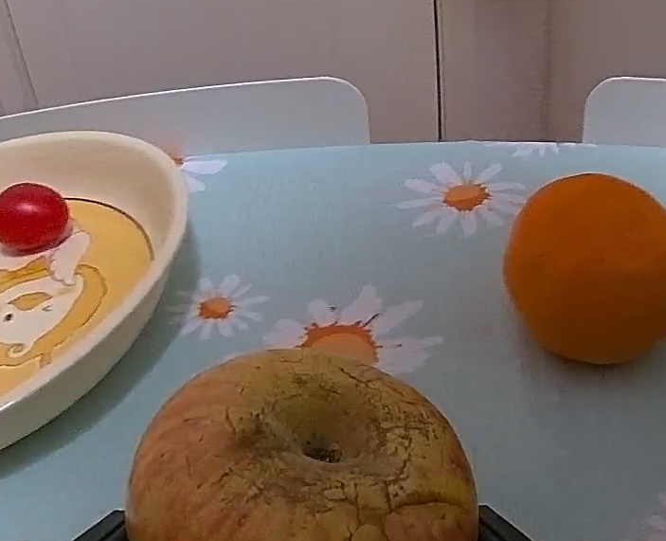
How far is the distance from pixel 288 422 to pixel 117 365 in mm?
127

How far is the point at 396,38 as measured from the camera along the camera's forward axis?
3.850 ft

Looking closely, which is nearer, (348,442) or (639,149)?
(348,442)

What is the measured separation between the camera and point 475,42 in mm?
1168

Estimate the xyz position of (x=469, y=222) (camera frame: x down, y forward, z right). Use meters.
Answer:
(-0.020, 0.284, 0.055)

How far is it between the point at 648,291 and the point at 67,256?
222 mm

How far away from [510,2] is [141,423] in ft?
3.598

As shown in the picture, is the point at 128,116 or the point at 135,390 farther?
the point at 128,116

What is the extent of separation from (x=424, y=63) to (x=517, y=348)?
1.053m

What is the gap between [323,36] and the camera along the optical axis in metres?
1.180

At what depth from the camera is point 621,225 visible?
19.8 centimetres

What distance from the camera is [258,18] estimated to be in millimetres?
1164

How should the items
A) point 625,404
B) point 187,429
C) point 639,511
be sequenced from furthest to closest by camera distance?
point 625,404, point 639,511, point 187,429

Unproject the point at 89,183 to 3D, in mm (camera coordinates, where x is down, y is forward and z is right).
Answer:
(-42, 311, -111)

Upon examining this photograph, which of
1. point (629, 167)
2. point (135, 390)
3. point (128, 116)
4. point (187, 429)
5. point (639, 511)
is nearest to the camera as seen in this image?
point (187, 429)

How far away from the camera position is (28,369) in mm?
230

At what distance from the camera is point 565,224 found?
20.2cm

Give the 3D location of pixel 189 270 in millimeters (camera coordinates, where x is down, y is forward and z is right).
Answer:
(0, 277, -56)

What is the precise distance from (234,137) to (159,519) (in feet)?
0.823

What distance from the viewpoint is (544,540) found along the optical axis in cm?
16.9

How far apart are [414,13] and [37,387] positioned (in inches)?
42.99

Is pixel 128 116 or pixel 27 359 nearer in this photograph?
pixel 27 359

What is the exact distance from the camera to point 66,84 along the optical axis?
1.247 m
